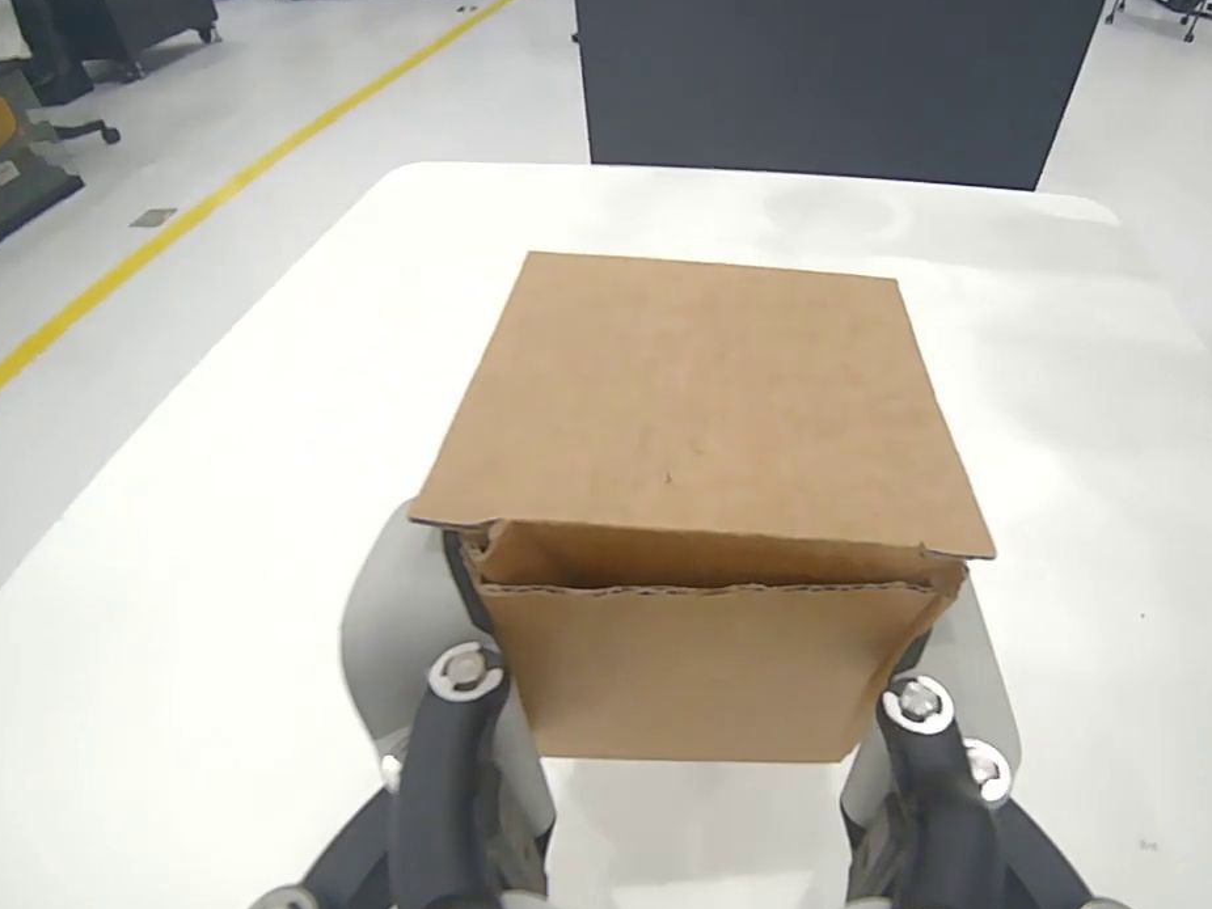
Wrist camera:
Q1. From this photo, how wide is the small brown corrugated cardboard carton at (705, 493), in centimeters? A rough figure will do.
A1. roughly 8 centimeters

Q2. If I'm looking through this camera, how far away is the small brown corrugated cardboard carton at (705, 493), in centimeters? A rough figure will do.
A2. roughly 9 centimeters

